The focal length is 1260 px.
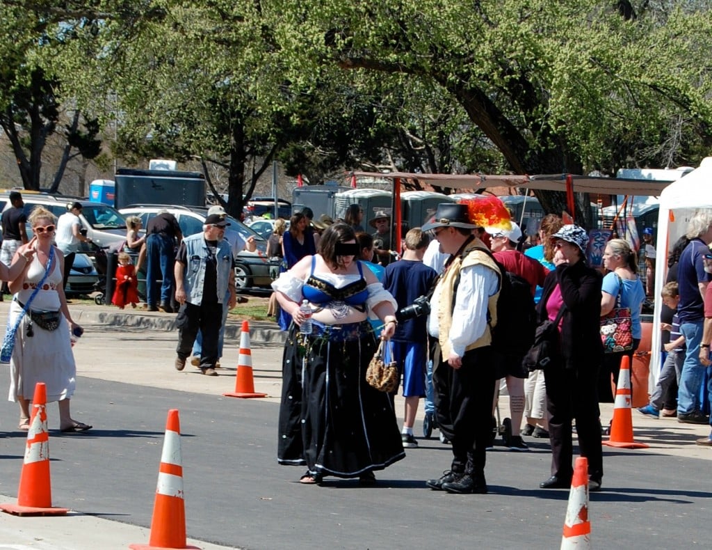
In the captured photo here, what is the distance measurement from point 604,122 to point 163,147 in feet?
114

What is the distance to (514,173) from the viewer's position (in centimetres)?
2291

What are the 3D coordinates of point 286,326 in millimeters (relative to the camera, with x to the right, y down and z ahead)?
(-789, 577, 14195)

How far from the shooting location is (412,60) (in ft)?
61.4

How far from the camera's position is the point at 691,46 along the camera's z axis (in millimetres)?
20922

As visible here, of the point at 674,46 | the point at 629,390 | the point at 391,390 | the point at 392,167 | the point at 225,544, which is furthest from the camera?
the point at 392,167

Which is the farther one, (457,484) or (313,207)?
(313,207)

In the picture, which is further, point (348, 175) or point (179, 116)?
point (179, 116)

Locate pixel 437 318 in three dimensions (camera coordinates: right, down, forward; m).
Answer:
(0.52, 0.28, 8.05)

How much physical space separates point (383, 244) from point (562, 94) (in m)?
4.17

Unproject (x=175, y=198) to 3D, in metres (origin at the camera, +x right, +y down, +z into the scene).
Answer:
(-5.96, -2.54, 41.53)

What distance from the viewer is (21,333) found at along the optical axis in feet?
32.5

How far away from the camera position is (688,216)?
45.5 ft

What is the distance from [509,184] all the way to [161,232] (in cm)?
642

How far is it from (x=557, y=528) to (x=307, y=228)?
831 cm

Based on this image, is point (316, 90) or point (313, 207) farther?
point (313, 207)

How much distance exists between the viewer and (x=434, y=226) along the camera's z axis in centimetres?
799

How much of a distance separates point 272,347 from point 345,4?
5.09m

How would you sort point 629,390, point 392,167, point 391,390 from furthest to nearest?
point 392,167 → point 629,390 → point 391,390

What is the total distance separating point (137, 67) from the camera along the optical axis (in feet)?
67.9

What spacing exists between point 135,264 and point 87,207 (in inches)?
228

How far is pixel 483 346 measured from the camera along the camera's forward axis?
778 centimetres

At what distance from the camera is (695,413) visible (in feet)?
39.7
